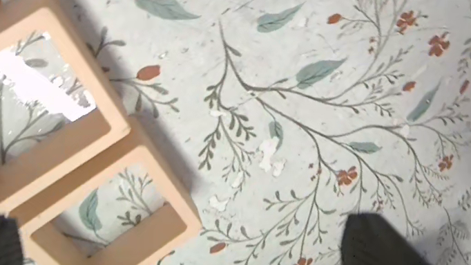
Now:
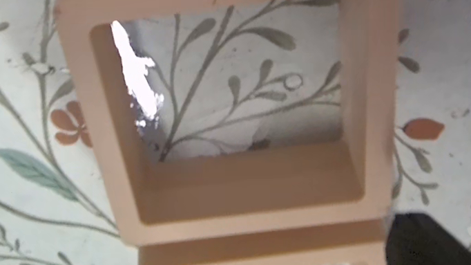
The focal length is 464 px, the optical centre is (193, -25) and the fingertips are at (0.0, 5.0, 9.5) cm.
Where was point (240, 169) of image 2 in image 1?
[50, 145]
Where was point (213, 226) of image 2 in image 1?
[37, 185]
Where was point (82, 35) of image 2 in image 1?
out of view
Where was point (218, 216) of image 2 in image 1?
[38, 178]
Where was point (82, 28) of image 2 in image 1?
out of view
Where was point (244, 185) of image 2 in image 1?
[52, 153]
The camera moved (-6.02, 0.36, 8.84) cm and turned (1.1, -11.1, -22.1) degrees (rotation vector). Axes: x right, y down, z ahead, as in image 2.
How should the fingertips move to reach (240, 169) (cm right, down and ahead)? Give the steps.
In image 1: (50, 145)
Lens distortion: small
With the camera's turn undone = (50, 145) rotated by (-1.1, 11.1, 22.1) degrees = (90, 99)
Disparity in x = 90 − 240 = -150 px
Pixels from centre = 90 − 193 = -103 px
Depth = (focal length × move right − pixels from centre × move ahead) / disparity = (464 × (-6.02) − (-103) × 8.84) / (-150) = (-2793.28 − (-910.52)) / (-150) = -1882.76 / (-150) = 12.6 cm
Right of the camera ≈ 1.3 cm
Down from the camera ≈ 4.9 cm
From the fingertips = (right, down, depth) − fingertips = (1.3, 4.9, 12.6) − (0.0, 5.0, 9.5) = (1.3, -0.1, 3.1) cm
Between the fingers? no
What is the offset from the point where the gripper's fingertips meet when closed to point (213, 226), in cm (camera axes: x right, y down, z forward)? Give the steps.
In image 1: (37, 185)
Lens distortion: small
With the camera's turn undone = (37, 185) rotated by (-1.1, 11.1, 22.1) degrees = (65, 129)
Disparity in x = 65 − 213 = -148 px
Pixels from centre = 65 − 193 = -128 px
Depth = (focal length × move right − pixels from centre × move ahead) / disparity = (464 × (-6.02) − (-128) × 8.84) / (-148) = (-2793.28 − (-1131.52)) / (-148) = -1661.76 / (-148) = 11.2 cm
Right of the camera ≈ 0.5 cm
Down from the camera ≈ 5.7 cm
From the fingertips = (right, down, depth) − fingertips = (0.5, 5.7, 11.2) − (0.0, 5.0, 9.5) = (0.5, 0.7, 1.7) cm
Between the fingers? maybe
